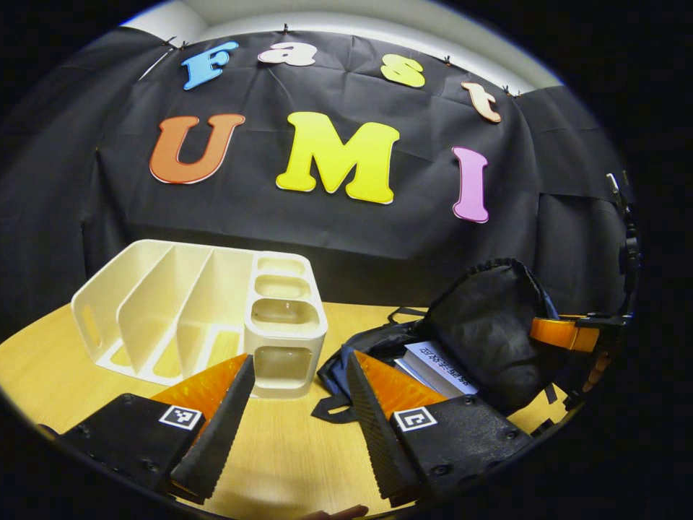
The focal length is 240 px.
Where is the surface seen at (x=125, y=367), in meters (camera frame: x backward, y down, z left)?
(-0.164, 0.170, 0.287)

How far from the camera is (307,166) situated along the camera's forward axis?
0.590m

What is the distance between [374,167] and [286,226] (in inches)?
12.88

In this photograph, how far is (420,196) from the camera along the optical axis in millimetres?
668

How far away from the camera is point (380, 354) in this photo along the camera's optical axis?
36.0 centimetres

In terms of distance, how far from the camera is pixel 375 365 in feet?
0.407

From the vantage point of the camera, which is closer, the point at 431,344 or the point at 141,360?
the point at 141,360

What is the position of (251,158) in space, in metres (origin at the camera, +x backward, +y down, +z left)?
(-0.547, -0.331, 0.254)

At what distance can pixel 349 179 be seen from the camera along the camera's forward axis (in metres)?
0.625

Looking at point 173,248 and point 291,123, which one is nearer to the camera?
point 173,248

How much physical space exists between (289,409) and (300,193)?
22.56 inches

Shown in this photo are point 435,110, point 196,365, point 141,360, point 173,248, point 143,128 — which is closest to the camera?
point 141,360

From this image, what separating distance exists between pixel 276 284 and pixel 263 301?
0.071 meters

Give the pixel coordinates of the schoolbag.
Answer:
(484, 324)

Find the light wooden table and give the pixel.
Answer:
[58, 375]

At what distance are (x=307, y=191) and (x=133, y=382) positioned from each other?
0.625 meters

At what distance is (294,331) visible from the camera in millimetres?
215

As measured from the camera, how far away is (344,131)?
1.942 ft

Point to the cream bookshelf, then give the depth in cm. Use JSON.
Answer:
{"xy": [182, 310], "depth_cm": 20.9}

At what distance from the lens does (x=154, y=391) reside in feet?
0.528
